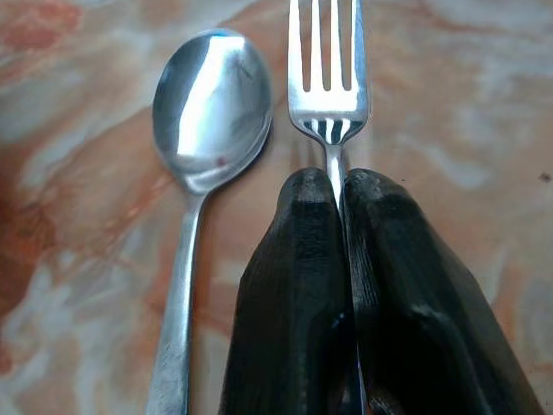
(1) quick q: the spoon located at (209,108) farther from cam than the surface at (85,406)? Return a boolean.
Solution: true
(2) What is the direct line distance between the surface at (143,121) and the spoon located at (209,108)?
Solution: about 0.031 m
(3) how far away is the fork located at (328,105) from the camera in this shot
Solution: about 0.134 m
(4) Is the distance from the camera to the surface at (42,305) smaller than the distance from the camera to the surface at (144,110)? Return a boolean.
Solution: true
